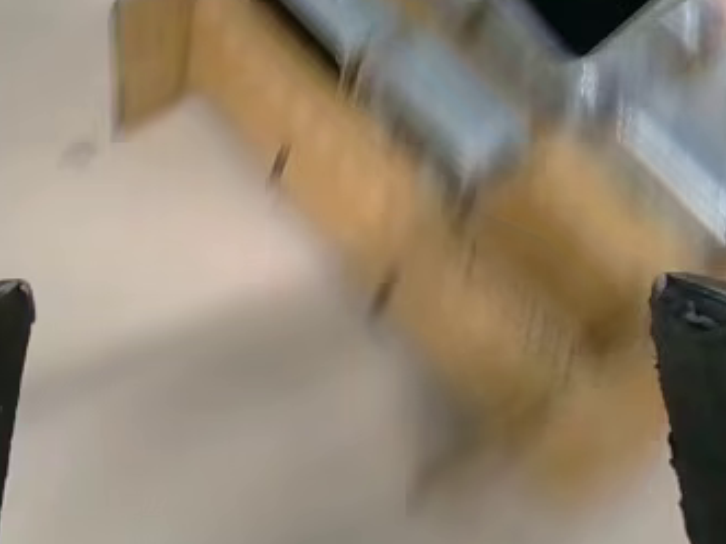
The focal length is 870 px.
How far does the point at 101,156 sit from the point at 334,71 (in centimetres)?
7.2

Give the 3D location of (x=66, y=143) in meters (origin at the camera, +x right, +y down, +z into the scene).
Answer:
(-0.085, -0.037, 0.242)

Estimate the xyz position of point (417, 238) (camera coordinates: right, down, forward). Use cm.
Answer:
(1.3, -0.8, 21.4)

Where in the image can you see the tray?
(488, 238)

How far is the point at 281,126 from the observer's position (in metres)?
0.229

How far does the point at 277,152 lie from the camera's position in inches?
9.30

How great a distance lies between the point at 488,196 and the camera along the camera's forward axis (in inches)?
9.41

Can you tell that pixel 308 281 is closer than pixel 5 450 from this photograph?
No

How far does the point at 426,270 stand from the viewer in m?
0.214

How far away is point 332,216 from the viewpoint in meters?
0.232

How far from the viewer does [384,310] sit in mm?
233

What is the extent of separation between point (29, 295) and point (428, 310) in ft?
0.436

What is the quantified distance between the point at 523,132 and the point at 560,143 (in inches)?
0.81

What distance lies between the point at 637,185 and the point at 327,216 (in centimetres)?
8.0

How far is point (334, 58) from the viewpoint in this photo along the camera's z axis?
229mm

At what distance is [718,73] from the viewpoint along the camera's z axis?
259 mm

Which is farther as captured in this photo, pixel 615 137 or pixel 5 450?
pixel 615 137
